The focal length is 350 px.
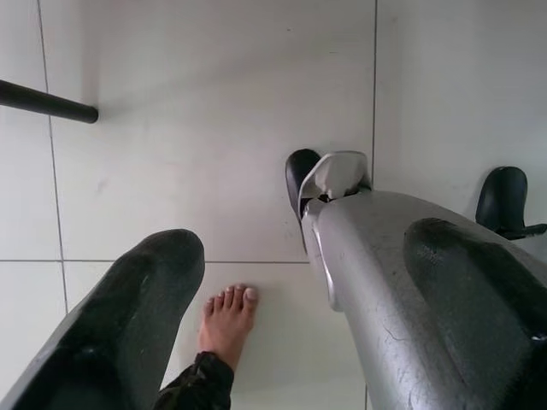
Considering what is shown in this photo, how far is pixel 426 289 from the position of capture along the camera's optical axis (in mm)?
92

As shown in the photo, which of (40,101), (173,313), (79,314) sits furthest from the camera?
(40,101)

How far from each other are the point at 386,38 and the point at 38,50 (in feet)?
1.86

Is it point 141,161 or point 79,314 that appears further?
point 141,161

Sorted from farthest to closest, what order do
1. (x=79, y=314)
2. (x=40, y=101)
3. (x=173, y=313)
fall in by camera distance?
(x=40, y=101), (x=173, y=313), (x=79, y=314)

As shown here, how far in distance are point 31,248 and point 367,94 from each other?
0.66 meters

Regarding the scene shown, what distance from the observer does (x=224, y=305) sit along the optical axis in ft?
2.05

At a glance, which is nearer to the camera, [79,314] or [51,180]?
[79,314]

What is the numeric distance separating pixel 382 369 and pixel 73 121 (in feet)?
2.12

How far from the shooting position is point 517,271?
6.9 centimetres

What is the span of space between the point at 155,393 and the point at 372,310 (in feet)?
0.27

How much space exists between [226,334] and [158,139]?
355 mm

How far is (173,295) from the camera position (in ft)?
0.27

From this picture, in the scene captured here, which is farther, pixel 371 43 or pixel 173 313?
pixel 371 43

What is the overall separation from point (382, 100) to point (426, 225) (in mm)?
506

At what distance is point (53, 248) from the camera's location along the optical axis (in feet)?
2.10

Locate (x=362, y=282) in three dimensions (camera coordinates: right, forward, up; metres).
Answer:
(0.034, 0.141, -0.032)

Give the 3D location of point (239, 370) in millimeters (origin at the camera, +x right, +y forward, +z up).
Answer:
(-73, 653, -312)

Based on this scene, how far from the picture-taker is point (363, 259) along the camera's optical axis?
15.0 cm

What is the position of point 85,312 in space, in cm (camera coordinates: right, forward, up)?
(-3.4, 6.1, -1.9)

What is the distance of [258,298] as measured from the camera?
0.64m

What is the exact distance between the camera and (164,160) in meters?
0.60

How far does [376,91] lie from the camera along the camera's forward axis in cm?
55.6
